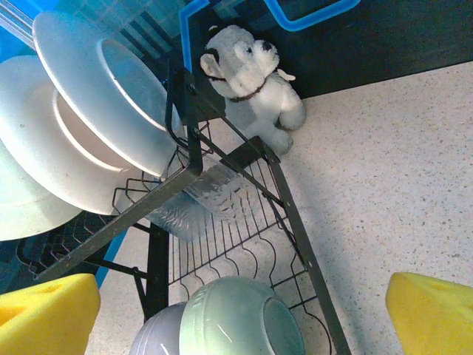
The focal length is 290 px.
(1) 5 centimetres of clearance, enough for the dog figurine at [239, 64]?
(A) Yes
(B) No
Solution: (B)
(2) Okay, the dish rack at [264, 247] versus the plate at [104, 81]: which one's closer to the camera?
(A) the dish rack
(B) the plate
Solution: (B)
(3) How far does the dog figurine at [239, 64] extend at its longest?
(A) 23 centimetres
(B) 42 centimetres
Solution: (A)
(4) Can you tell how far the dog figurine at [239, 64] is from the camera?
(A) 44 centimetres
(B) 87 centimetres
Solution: (A)
